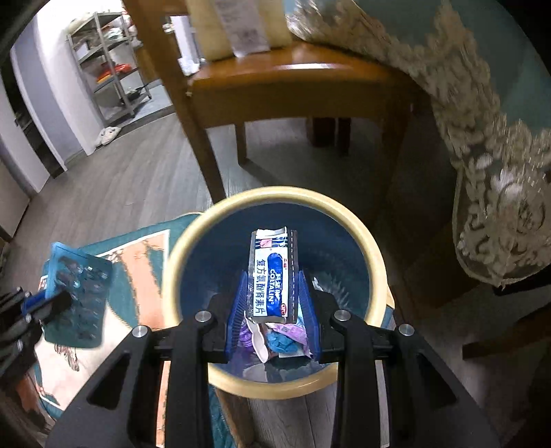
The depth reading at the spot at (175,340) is 6.3 cm.
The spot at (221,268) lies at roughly 32.8 cm from the camera.
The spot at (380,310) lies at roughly 18.0 cm from the camera.
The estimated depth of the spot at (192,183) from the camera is 74.3 cm.
